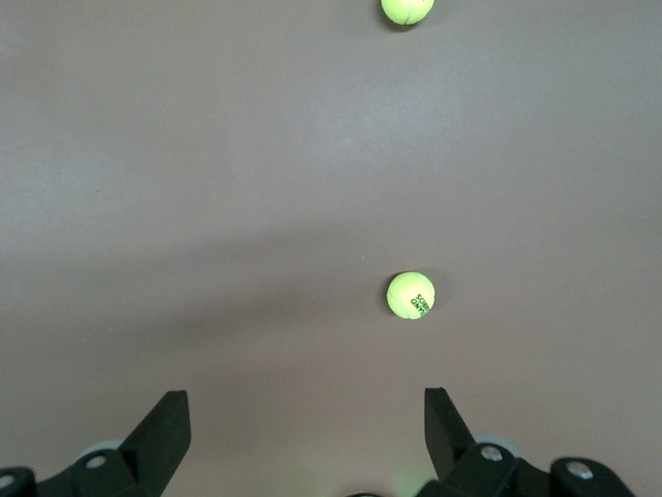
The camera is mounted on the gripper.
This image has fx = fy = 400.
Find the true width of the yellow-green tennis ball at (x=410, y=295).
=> 6.6 cm
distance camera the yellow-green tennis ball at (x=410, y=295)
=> 56.2 cm
